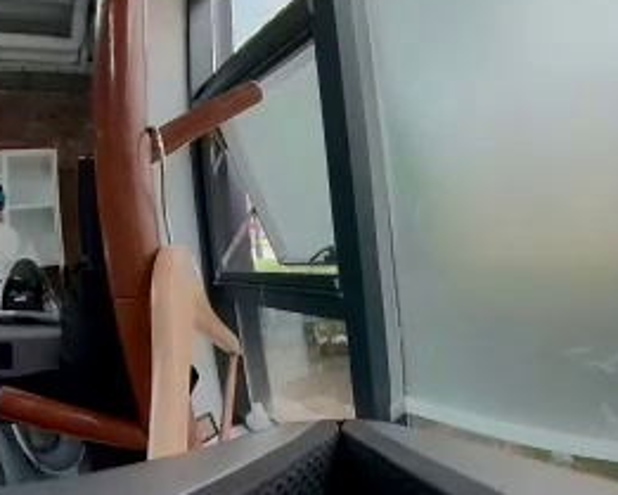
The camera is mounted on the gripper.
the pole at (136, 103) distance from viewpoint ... 20 cm.
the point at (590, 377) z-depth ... 54 cm.
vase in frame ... No.
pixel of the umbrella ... Not found.
